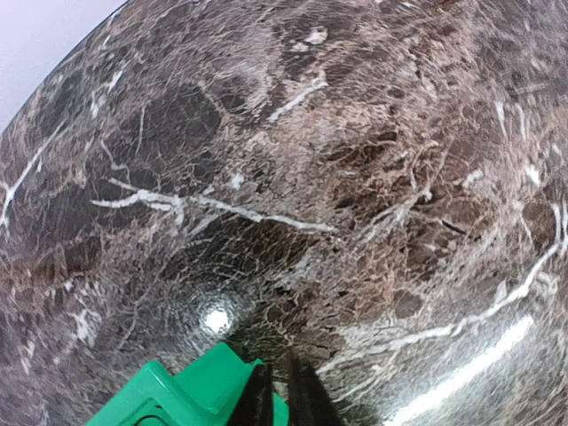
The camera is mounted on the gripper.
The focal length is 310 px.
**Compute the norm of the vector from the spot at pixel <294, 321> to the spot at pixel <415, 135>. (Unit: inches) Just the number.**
4.9

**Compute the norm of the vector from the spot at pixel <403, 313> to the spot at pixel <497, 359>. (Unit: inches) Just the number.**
2.8

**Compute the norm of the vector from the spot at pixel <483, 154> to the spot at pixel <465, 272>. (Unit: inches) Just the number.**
2.7

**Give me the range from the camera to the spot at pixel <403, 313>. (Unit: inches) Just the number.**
5.8

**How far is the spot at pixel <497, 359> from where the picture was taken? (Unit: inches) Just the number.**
5.2

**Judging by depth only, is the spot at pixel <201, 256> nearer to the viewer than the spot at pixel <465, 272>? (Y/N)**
N

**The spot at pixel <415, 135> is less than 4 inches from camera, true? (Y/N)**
N

